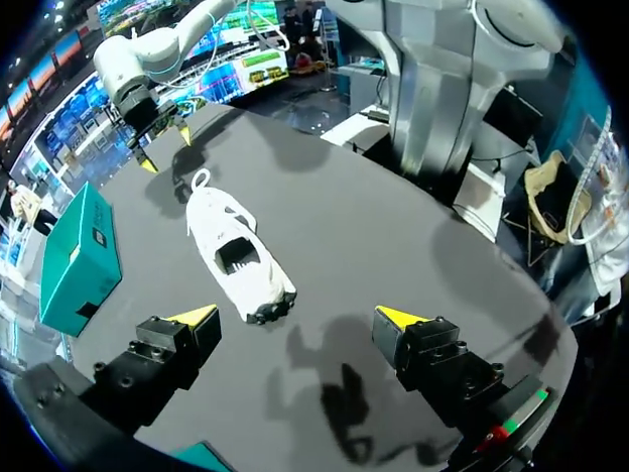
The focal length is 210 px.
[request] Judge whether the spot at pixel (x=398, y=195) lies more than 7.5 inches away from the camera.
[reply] Yes.
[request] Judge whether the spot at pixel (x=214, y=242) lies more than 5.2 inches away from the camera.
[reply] Yes.
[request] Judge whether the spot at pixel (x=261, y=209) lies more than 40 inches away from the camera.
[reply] No.
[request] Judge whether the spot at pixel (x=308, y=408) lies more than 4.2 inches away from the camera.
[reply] Yes.
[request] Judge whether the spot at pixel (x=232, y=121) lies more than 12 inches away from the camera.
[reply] Yes.
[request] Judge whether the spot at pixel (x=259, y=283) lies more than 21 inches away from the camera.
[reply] No.
